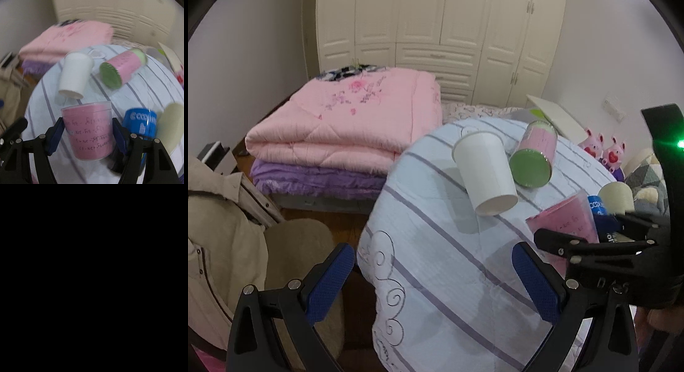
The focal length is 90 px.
Measured from the camera, the farther of the spot at pixel (146, 89) and the white cup near (74, 76) is the spot at pixel (146, 89).
In camera coordinates, the striped cloth near (43, 113) has a depth of 176 mm.
The pink cup near (88, 131) is at a depth of 84 mm.
The z-distance from the camera to the green-ended can near (121, 69) is 164 mm.
The camera's distance to the spot at pixel (20, 85) comes out to 539 mm.
